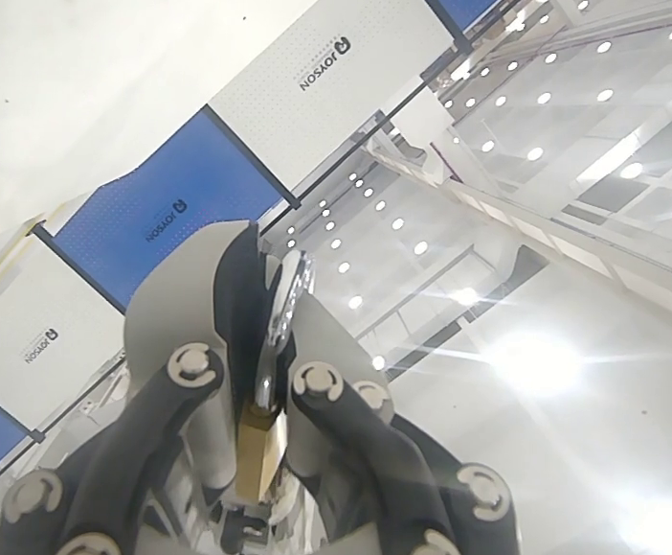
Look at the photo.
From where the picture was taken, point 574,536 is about 5.88m away.
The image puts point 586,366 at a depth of 5.91m.
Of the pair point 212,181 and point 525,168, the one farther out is point 525,168.
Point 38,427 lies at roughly 3.93m from the camera.
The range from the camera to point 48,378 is 3.68m.
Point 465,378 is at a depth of 7.04m.
